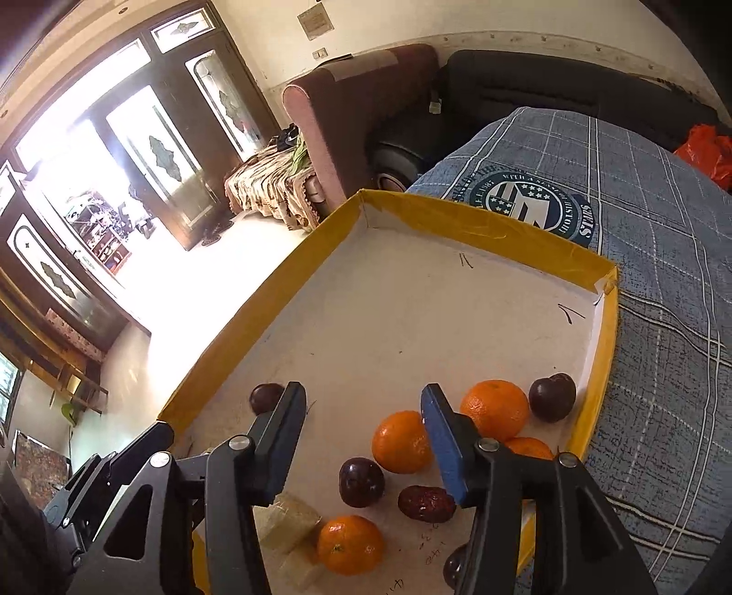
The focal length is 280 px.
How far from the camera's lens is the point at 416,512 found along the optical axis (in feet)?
0.38

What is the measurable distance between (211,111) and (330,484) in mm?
3137

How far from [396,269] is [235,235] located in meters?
2.31

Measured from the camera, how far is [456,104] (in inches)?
42.15

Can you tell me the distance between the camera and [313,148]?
1.09m

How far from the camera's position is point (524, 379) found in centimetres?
14.9

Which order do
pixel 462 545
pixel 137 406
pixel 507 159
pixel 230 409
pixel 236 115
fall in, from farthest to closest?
pixel 236 115 > pixel 137 406 > pixel 507 159 > pixel 230 409 > pixel 462 545

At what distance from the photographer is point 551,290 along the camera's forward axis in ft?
0.57

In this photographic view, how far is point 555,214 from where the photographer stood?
21.6 cm

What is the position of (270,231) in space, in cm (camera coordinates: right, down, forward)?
(-67.9, -62.3, 194.3)

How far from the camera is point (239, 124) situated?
224.1 centimetres

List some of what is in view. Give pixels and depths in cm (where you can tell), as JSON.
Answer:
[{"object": "blue checked cloth", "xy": [664, 256]}, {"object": "date", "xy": [426, 504], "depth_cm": 11.5}]

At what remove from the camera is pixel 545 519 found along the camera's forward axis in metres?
0.05

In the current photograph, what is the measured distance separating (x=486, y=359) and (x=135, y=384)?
2.31 m

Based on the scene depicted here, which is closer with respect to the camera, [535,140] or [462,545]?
[462,545]

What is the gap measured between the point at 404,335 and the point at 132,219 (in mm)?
4877

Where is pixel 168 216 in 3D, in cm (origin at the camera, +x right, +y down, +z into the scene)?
(-190.4, -98.2, 216.7)

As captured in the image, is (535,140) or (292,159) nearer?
(535,140)
